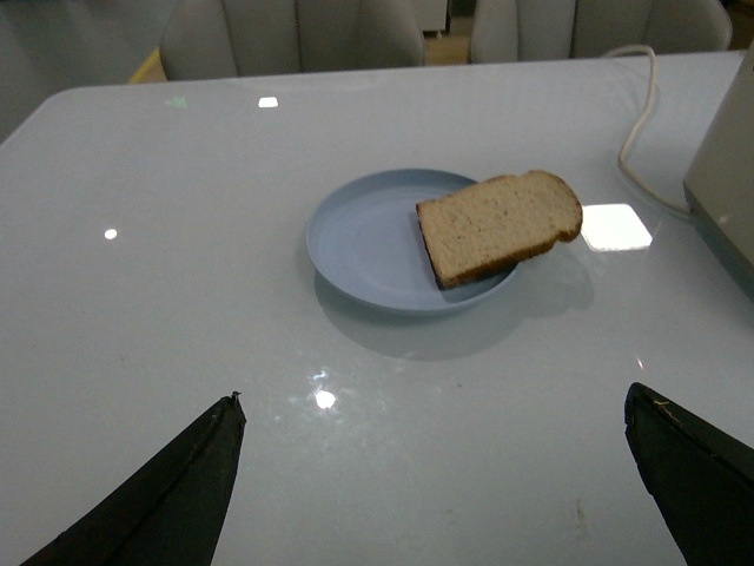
Input: Distance of the bread at (501, 221) from the lens (m)? Answer in JSON.
Output: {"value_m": 0.405}
Input: Looking at the picture, what's the actual width of the bread at (501, 221) (m)? Answer in JSON.
Output: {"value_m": 0.132}
Input: Depth reading at the plate at (365, 244) (m)? Answer in JSON.
Output: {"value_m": 0.449}
Input: Quick check: how far is the plate at (365, 244) from the bread at (501, 221) (m)? Answer in JSON.
Output: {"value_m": 0.127}
